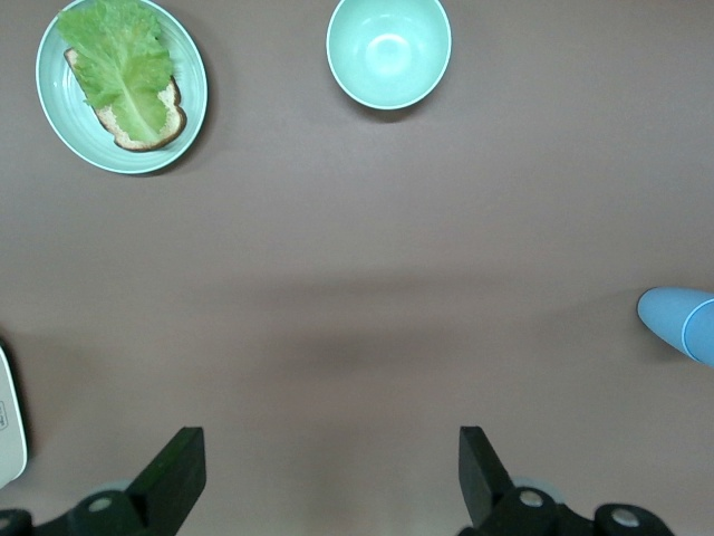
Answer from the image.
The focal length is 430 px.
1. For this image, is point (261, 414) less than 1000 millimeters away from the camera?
Yes
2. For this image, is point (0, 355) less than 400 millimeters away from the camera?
No
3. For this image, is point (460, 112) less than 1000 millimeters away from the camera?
Yes
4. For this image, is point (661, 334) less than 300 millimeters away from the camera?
No
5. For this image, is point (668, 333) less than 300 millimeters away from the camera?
No
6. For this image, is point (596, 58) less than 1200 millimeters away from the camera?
Yes
